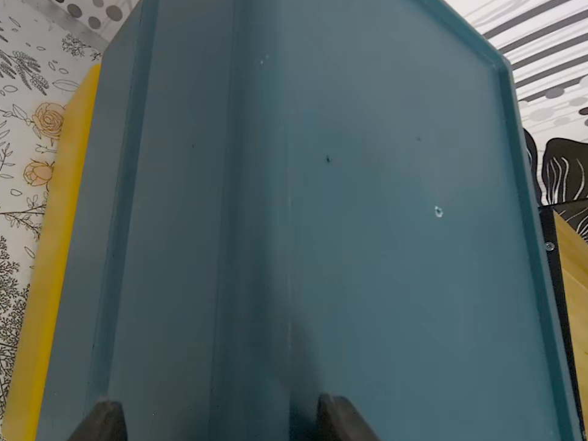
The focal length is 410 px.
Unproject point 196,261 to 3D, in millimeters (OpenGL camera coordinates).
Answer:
(-26, -10, -105)

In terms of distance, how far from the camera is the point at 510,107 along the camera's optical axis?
249mm

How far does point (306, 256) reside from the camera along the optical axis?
11.8 cm

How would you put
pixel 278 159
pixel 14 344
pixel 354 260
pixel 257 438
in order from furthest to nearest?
pixel 14 344 > pixel 354 260 > pixel 278 159 > pixel 257 438

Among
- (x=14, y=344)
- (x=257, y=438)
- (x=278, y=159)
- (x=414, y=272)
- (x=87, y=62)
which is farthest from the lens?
(x=87, y=62)

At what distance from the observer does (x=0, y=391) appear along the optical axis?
22.4cm

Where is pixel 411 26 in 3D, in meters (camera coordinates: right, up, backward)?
(0.052, 0.084, -0.194)

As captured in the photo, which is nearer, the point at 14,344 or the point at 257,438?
the point at 257,438

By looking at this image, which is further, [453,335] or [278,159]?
[453,335]

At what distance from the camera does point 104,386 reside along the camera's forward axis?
0.130 metres

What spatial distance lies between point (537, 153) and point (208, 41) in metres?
0.398

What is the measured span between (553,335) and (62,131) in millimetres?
303

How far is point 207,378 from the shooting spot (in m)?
0.092

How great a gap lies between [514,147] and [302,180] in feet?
0.544

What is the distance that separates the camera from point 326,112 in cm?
13.8

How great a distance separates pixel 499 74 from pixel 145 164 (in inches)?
8.28

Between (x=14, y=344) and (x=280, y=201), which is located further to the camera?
(x=14, y=344)

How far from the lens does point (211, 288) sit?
0.098 meters

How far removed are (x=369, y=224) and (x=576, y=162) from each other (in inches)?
15.04

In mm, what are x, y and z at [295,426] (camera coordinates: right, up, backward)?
(-1, -44, -101)

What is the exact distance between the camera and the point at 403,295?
149mm

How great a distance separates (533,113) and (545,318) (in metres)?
0.232

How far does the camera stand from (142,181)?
142 millimetres
